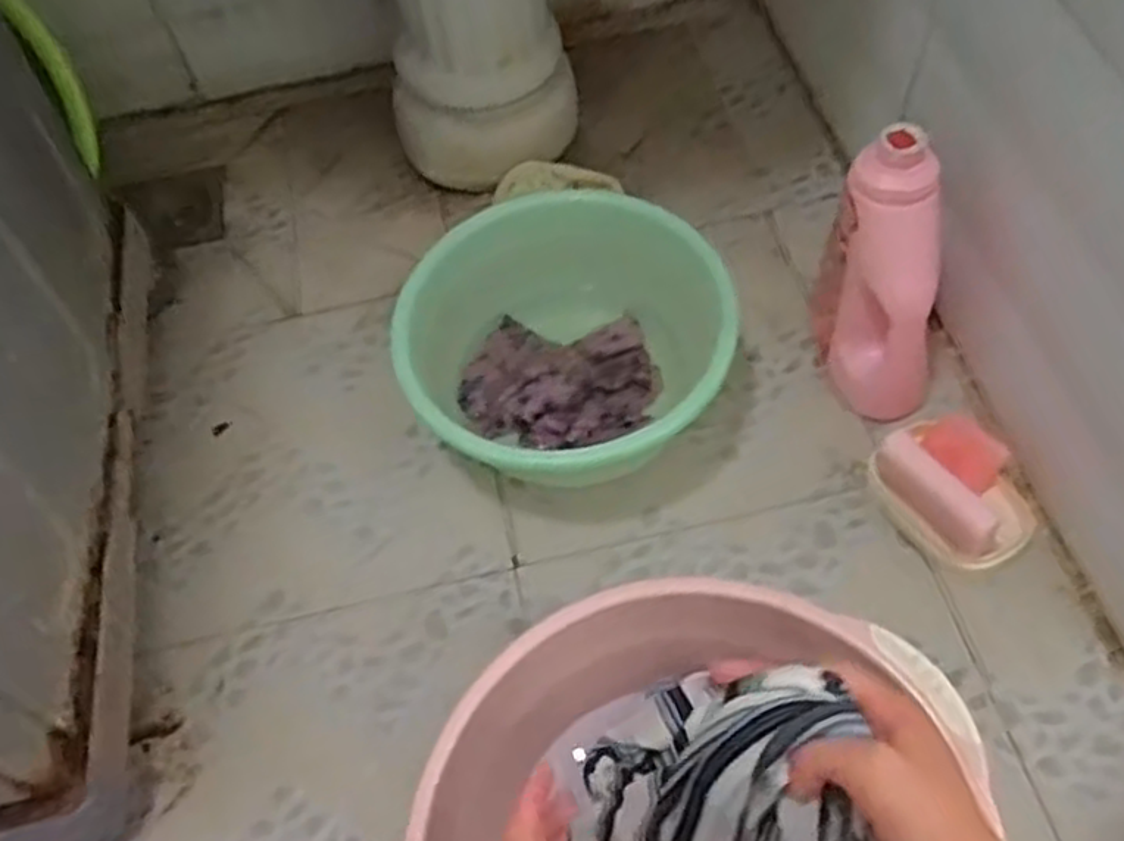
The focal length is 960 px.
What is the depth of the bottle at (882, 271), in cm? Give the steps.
Edges: (897, 122), (866, 417)
True size ≈ 22.6 cm
Apparent size = √((897 - 866)² + (417 - 122)²) = 297 px
Depth = focal length × true size / apparent size = 960 × 22.6 / 297 = 73.1 cm
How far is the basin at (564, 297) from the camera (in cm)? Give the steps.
Edges: (390, 336), (738, 336)
True size ≈ 27.8 cm
Apparent size = 738 - 390 = 348 px
Depth = focal length × true size / apparent size = 960 × 27.8 / 348 = 76.7 cm
